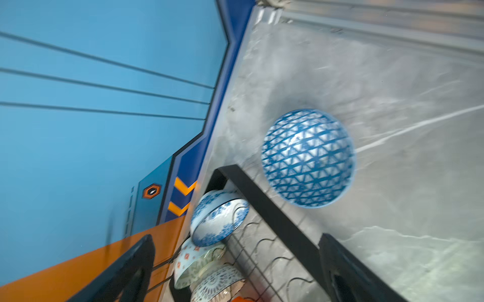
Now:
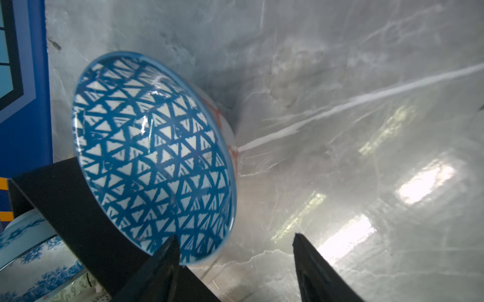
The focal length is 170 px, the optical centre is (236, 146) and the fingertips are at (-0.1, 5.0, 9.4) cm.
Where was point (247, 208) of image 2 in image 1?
[350, 194]
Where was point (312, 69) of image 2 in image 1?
[389, 111]
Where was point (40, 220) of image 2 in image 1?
[222, 193]
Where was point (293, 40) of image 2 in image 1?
[376, 99]
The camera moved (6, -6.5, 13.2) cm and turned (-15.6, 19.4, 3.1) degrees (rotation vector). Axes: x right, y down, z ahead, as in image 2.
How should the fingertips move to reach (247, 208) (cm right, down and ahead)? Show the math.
Match in image 1: (350, 194)
Lens distortion: small
With the camera's turn undone = (350, 194) rotated by (15.6, -19.4, -3.1) degrees = (278, 139)
Shift in y = 139 - 208 = -69 px
Pixels from centre = 139 - 146 = -7 px
Depth = (focal length * move down - pixels from centre * move ahead) / shift = (170 * (-6.5) - (-7) * 13.2) / (-69) = (-1105 - (-92.4)) / (-69) = -1012.6 / (-69) = 14.7 cm
Right of the camera ≈ 1.0 cm
Down from the camera ≈ 5.0 cm
Offset = (right, down, depth) - fingertips = (1.0, 5.0, 14.7) - (-0.1, 5.0, 9.4) = (1.1, 0.0, 5.3) cm
Is that point where the fingertips would close? no
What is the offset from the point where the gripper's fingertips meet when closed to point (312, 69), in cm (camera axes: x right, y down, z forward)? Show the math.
Match in image 1: (389, 111)
Lens distortion: small
With the camera's turn undone = (389, 111) rotated by (15.6, -19.4, -3.1) degrees = (312, 65)
Shift in y = 65 - 69 = -4 px, too small to triangulate
Estimated depth ≈ 9.9 cm
Right of the camera ≈ 4.4 cm
Down from the camera ≈ -4.2 cm
Offset = (right, down, depth) - fingertips = (4.4, -4.2, 9.9) - (-0.1, 5.0, 9.4) = (4.5, -9.2, 0.5) cm
Is that point where the fingertips would close? no
